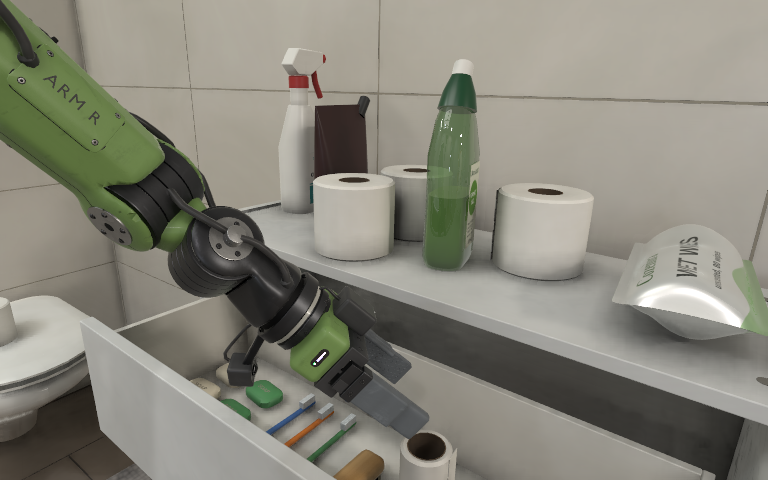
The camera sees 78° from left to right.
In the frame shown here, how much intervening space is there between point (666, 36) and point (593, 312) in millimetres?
384

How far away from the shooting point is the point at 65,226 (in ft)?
5.12

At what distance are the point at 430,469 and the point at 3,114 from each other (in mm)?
461

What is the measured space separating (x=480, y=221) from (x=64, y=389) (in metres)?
1.07

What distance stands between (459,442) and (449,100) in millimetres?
423

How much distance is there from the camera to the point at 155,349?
2.351ft

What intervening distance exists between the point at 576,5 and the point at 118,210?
634 mm

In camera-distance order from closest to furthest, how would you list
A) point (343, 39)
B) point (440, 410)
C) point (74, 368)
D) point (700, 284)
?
point (700, 284) → point (440, 410) → point (343, 39) → point (74, 368)

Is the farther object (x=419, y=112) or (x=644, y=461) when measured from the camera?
(x=419, y=112)

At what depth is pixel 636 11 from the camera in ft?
2.03

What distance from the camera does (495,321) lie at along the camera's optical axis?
0.47 meters

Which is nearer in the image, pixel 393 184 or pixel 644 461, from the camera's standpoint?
pixel 644 461

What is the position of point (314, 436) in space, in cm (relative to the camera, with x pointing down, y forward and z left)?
(27.3, 65.9, 9.6)

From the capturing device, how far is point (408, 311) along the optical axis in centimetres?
88.2

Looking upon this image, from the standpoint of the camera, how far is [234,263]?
1.226 feet

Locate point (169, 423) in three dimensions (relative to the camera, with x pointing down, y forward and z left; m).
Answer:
(0.209, 0.541, 0.244)

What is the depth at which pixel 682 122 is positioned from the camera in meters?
0.62

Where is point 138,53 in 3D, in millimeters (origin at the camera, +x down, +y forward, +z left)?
(-519, 1322, 683)

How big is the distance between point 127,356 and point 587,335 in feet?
1.70

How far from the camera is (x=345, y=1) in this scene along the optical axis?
0.88m

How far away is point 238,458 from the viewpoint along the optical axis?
18.01 inches

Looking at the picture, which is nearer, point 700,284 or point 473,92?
point 700,284

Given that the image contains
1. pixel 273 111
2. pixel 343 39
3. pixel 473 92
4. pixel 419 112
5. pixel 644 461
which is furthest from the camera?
pixel 273 111
